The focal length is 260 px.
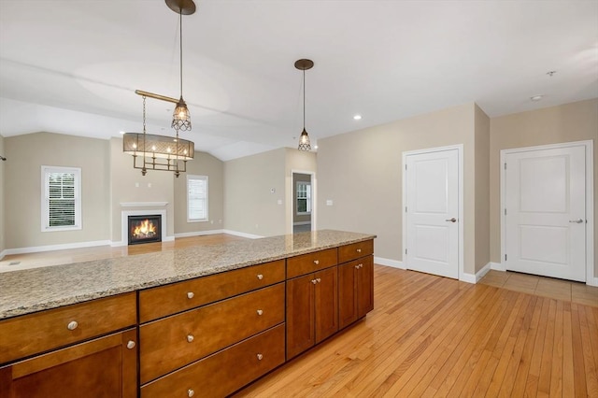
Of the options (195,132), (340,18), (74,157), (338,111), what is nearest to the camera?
(340,18)

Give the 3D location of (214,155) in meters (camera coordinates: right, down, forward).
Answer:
(-3.23, -1.66, 9.77)

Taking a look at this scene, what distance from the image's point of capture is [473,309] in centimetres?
303

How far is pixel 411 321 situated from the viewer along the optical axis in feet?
9.02

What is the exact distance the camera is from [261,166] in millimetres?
8375

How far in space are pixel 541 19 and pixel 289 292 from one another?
303 cm

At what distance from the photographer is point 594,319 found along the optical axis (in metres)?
2.73

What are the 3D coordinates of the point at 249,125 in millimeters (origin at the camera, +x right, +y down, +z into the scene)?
(-999, -1494, 5207)

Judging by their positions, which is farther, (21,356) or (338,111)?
(338,111)

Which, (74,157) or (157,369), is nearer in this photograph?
(157,369)

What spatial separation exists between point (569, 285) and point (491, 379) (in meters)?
3.19

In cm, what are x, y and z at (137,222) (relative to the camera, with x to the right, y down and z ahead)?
(-475, 70, 754)

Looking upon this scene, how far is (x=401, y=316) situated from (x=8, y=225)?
8.91 metres

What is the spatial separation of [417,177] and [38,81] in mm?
5555

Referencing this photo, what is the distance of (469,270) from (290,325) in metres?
3.33

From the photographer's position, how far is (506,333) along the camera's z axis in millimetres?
2514

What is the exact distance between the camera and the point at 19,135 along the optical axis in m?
6.30

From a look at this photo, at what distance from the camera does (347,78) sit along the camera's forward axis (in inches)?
123

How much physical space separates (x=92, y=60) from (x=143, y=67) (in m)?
0.46

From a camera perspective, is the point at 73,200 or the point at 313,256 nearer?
the point at 313,256

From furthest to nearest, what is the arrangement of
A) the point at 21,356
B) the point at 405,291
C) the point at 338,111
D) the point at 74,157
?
the point at 74,157, the point at 338,111, the point at 405,291, the point at 21,356

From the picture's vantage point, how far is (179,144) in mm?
4453

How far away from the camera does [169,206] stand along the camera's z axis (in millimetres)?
8125
